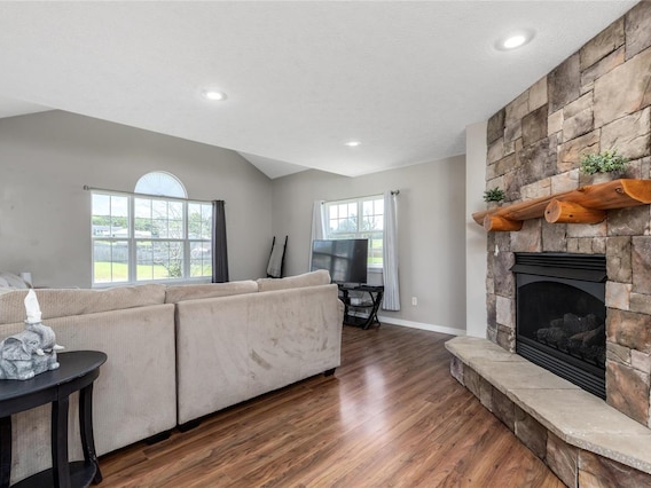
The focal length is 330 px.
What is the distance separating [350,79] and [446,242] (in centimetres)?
281

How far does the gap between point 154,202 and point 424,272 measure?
449 centimetres

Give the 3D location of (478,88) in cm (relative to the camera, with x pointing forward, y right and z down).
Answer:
(251, 116, -118)

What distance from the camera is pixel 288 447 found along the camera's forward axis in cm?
194

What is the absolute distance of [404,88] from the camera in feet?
8.16

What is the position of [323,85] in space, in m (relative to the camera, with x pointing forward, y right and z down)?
(2.42, -0.01, -1.17)

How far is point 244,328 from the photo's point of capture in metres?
2.36

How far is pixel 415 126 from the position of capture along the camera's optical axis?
3.29 m

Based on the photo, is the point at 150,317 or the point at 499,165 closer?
the point at 150,317

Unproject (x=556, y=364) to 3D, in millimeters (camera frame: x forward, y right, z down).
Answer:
(2263, 1572, 825)

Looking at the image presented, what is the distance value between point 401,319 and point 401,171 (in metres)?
2.21

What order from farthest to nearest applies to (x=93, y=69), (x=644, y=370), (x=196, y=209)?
(x=196, y=209), (x=93, y=69), (x=644, y=370)

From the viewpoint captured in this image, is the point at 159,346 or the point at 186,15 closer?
the point at 186,15

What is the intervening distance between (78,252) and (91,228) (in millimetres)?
383

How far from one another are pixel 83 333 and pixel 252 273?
5070 millimetres

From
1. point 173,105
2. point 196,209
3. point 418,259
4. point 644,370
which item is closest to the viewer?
point 644,370

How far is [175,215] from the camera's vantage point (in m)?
5.73

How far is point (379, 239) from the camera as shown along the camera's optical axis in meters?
5.23

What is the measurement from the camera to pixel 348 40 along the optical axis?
1886 millimetres

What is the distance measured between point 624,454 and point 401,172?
158 inches

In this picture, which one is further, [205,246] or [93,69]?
[205,246]

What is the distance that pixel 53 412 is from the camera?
4.31 ft

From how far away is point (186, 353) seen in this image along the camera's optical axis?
2.06m
